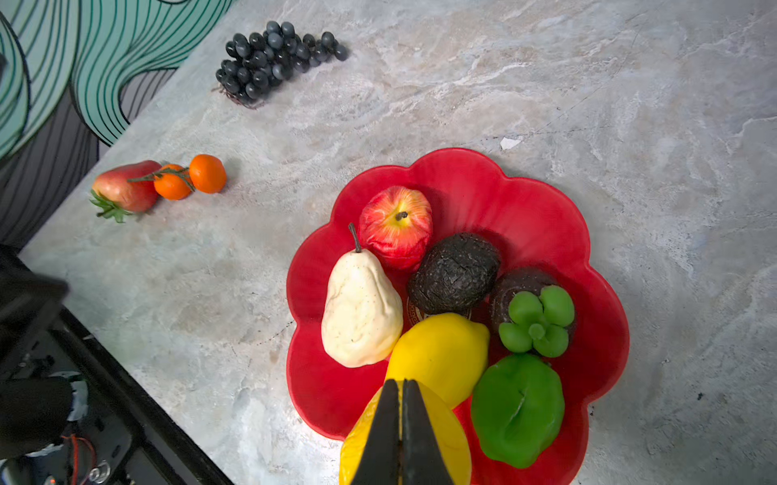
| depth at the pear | 19.2 cm |
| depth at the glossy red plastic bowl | 23.7 cm |
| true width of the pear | 5.5 cm |
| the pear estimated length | 8.0 cm |
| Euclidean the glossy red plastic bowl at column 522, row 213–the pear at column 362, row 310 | 15.5 cm |
